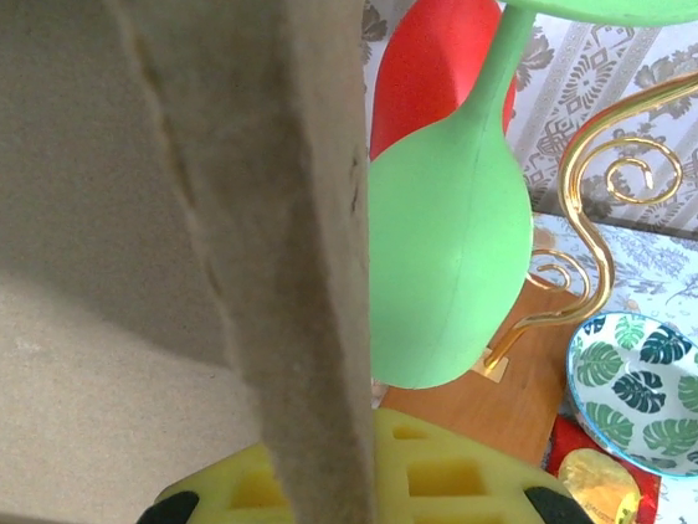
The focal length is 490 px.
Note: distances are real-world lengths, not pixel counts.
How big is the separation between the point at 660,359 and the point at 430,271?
1.072ft

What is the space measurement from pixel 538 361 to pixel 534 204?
20.9 cm

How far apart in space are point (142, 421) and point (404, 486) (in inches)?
3.72

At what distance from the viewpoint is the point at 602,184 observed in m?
0.496

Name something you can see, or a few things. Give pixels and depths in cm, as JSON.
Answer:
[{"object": "leaf-print bowl", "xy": [648, 388], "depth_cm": 39.1}, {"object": "red goblet", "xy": [431, 52], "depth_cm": 23.3}, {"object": "green goblet", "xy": [450, 250], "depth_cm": 15.5}]

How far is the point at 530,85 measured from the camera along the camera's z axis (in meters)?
0.423

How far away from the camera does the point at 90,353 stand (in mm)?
123

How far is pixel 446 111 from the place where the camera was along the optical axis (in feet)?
0.791

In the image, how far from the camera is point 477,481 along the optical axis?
6.6 cm

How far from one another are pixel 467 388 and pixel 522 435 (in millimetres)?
51

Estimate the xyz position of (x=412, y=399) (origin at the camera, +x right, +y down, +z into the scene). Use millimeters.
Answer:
(48, 103, 368)

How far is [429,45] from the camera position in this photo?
0.232 meters

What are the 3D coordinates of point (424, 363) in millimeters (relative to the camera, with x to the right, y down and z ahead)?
(30, 40, 192)

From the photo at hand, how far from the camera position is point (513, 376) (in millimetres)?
384

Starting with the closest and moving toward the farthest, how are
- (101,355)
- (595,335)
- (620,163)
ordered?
(101,355)
(595,335)
(620,163)

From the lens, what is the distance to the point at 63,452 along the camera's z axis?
5.73 inches

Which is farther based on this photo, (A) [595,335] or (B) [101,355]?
(A) [595,335]

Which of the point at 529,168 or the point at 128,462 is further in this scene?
the point at 529,168
